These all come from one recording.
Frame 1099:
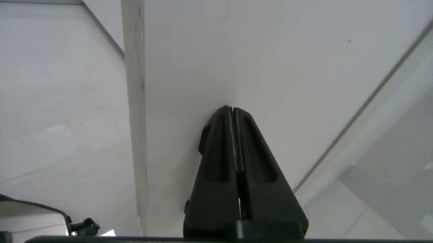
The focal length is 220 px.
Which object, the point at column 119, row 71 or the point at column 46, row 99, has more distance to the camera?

point at column 119, row 71

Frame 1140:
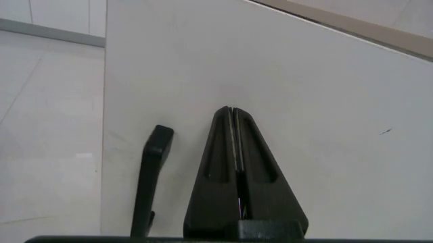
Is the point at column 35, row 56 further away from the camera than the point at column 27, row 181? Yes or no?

Yes

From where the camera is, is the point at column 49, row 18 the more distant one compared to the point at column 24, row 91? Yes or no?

Yes

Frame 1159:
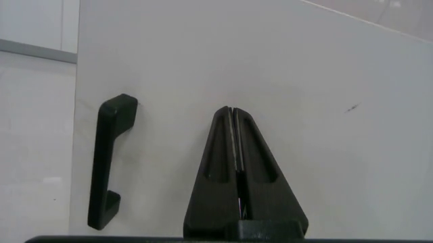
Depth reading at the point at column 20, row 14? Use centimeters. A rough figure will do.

131

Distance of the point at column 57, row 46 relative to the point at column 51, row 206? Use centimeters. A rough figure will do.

118

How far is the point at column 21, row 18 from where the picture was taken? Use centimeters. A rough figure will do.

132

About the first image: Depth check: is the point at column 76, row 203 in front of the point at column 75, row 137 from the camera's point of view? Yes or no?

Yes

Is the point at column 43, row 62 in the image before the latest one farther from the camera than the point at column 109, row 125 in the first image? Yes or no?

Yes

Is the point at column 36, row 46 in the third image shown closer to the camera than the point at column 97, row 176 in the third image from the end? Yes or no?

No

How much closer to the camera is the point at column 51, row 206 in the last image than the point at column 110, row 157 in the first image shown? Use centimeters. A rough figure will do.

13

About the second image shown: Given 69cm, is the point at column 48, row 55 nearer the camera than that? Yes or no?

No

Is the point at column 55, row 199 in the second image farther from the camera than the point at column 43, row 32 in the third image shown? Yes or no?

No

